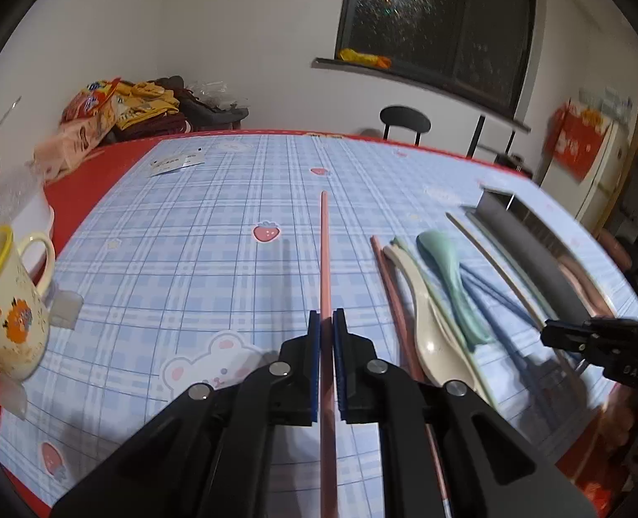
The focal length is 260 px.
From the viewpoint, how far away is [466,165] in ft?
1.704

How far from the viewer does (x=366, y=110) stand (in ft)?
3.675

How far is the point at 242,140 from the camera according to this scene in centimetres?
42.8

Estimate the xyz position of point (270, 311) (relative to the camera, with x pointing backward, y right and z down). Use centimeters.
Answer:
(-17.2, -3.3, 3.6)

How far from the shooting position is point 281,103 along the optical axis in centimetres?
104.3

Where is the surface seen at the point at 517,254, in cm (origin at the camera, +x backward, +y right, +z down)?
(-26.0, 25.7, -0.5)

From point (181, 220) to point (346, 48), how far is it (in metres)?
1.275

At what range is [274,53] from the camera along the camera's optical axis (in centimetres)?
87.2

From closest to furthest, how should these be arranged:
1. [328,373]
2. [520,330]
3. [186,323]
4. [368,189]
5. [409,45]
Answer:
[328,373]
[186,323]
[520,330]
[368,189]
[409,45]

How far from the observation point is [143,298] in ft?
0.524

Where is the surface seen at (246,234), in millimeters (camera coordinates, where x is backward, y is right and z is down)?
(-229, -67, -22)

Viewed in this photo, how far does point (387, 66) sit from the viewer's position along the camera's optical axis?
949mm

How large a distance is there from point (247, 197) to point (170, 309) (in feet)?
0.528

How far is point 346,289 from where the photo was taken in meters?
0.194

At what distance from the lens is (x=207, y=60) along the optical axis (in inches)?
32.30

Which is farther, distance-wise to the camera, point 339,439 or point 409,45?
point 409,45

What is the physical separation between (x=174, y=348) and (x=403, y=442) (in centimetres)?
14.5

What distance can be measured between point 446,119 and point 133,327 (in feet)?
5.235

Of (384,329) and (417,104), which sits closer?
(384,329)

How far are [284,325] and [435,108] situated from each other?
4.823 ft

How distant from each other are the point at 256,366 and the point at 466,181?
1.607ft

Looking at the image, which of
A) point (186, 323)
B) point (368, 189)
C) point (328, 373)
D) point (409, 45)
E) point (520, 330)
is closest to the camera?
point (328, 373)
